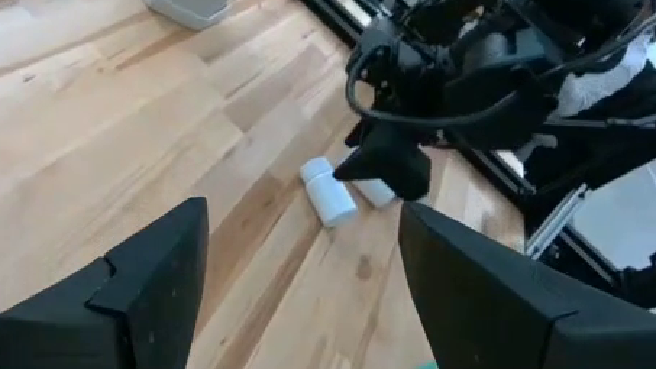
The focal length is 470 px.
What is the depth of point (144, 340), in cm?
6.8
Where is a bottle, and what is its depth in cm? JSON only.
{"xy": [330, 198], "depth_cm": 50.6}
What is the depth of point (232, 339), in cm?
37.6
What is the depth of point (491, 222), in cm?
75.1
